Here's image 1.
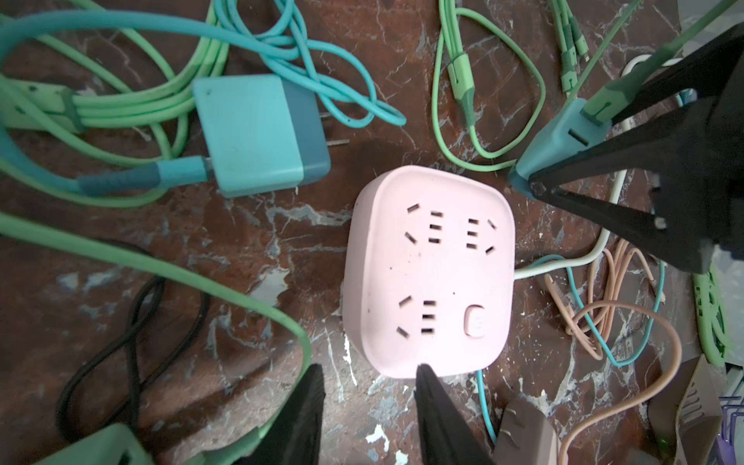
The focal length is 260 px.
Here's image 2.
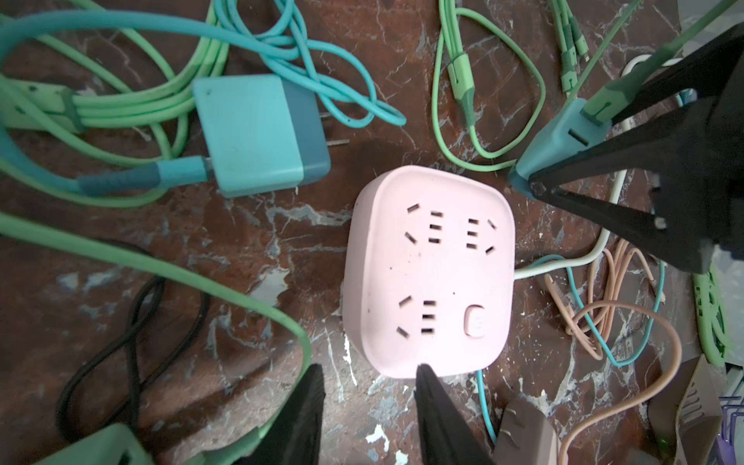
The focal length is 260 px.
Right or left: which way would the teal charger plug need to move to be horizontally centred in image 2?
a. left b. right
b
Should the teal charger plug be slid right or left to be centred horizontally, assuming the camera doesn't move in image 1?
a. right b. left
a
